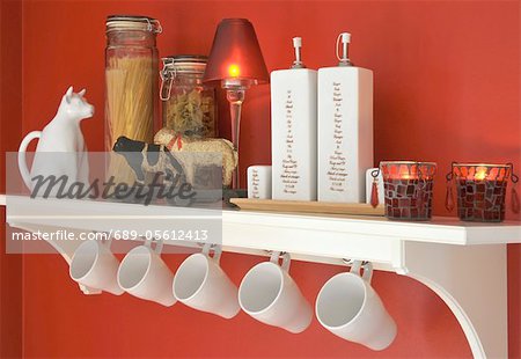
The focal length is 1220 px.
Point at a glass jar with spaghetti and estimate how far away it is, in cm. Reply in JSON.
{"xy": [130, 85], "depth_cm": 210.3}
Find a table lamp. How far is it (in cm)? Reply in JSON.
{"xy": [235, 68], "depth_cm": 191.1}
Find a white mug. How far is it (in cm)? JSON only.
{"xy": [356, 309], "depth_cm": 176.3}
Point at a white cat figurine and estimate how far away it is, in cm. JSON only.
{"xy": [59, 144], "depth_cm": 213.3}
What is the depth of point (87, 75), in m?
2.489
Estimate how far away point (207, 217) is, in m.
1.817
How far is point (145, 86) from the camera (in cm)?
210.8
